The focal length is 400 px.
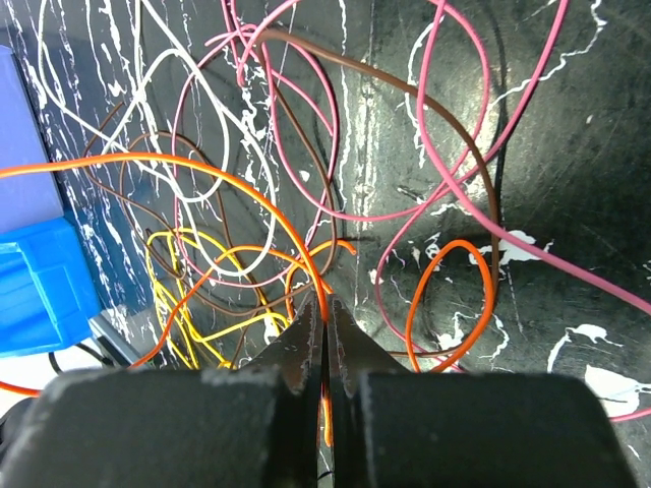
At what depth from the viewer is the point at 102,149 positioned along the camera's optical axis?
11.65 inches

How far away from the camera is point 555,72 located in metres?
0.090

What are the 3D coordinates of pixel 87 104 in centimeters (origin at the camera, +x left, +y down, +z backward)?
(17.3, -10.3, -28.2)

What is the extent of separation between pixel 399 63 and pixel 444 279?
6.8cm

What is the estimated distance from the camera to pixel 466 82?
104 millimetres

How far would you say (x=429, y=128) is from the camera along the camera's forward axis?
4.55 inches

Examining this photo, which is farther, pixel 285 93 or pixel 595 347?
pixel 285 93

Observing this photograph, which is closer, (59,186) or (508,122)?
(508,122)

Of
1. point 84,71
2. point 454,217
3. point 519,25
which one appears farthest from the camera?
point 84,71

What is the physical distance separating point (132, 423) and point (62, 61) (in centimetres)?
34.1

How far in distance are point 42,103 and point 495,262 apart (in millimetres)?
408

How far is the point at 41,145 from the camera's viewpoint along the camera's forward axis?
39.1 centimetres

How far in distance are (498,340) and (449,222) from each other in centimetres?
4.1

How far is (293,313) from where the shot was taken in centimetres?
20.3

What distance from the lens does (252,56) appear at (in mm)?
143

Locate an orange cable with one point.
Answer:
[219, 171]

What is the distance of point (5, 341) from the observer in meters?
0.462

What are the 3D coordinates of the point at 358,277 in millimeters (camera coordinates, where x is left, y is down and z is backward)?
(-12, 12, -160)
